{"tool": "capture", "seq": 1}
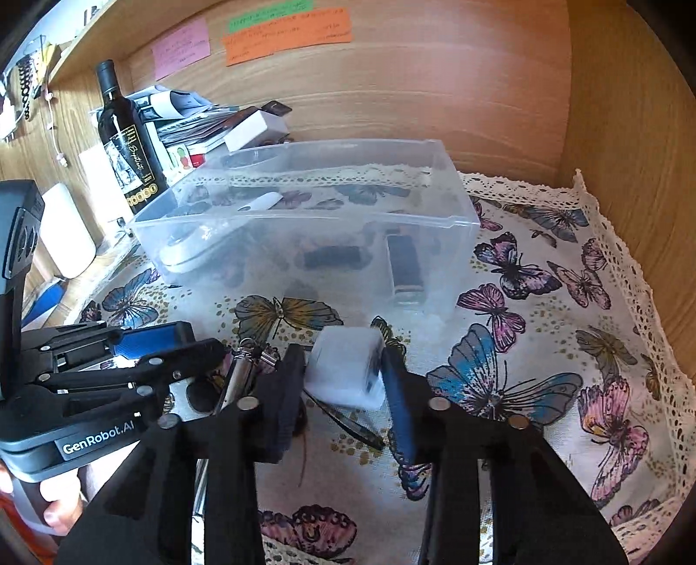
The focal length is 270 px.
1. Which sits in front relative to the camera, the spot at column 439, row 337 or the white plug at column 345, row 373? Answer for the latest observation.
white plug at column 345, row 373
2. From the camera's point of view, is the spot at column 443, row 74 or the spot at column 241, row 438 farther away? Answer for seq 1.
spot at column 443, row 74
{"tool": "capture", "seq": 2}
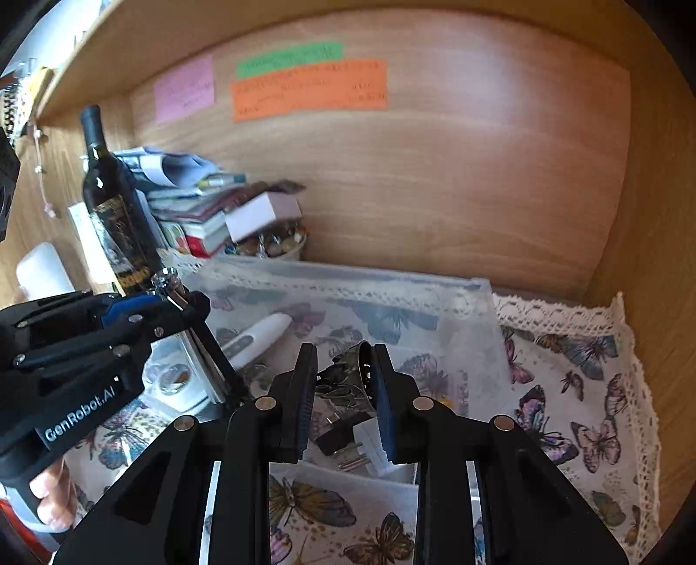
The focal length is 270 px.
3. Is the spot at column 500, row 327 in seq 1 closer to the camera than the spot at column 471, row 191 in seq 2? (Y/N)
Y
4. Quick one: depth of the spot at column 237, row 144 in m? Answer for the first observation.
0.319
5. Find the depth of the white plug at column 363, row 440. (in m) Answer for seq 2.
0.167
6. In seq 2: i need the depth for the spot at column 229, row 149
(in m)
0.322
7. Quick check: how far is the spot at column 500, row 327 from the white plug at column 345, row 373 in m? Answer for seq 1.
0.112
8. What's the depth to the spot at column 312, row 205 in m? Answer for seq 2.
0.340
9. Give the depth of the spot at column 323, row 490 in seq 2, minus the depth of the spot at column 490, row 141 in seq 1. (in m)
-0.157
